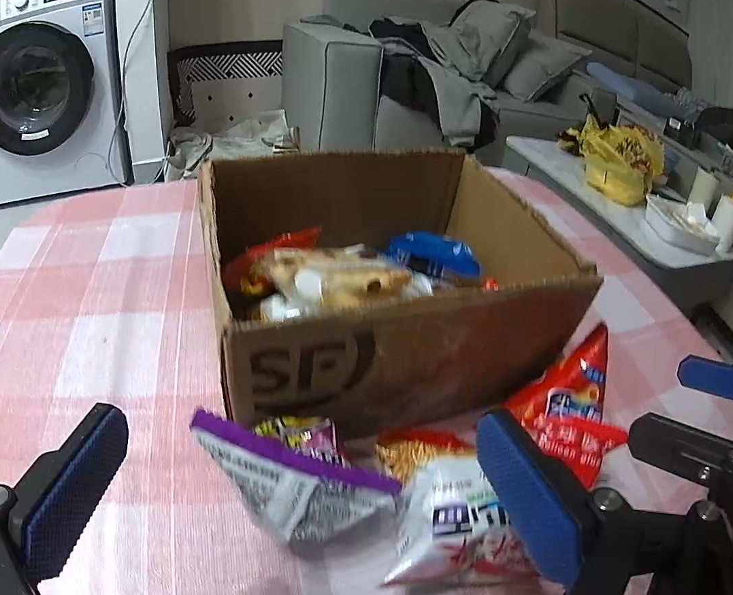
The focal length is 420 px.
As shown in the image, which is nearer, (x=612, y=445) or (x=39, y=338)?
(x=612, y=445)

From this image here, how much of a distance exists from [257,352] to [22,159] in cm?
232.0

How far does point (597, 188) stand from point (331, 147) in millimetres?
1226

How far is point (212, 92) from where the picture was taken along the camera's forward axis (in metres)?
2.311

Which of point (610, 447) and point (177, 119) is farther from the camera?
point (177, 119)

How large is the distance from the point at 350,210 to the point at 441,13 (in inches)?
97.52

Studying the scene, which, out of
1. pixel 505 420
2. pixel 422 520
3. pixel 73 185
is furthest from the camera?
pixel 73 185

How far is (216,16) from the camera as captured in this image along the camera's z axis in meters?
2.010

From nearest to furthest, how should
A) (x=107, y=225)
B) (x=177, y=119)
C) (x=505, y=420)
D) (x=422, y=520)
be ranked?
(x=505, y=420), (x=422, y=520), (x=107, y=225), (x=177, y=119)

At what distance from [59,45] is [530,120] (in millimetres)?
2422

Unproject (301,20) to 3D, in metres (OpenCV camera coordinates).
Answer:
(-0.331, -1.667, 2.094)

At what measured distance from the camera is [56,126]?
4.926 feet

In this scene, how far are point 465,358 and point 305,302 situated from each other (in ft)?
0.383

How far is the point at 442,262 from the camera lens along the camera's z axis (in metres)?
0.389

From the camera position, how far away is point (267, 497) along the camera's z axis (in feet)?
0.673

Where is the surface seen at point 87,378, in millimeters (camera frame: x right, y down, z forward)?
(-251, 77, 314)

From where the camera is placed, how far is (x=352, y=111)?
71.03 inches

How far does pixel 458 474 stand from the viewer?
0.231 metres

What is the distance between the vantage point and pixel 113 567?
201 mm

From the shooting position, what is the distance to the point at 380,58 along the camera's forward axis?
1659 mm

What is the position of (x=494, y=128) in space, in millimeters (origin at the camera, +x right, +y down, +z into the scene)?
(669, -833, 1919)

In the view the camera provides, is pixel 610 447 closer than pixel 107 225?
Yes

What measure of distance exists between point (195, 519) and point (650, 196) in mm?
1394
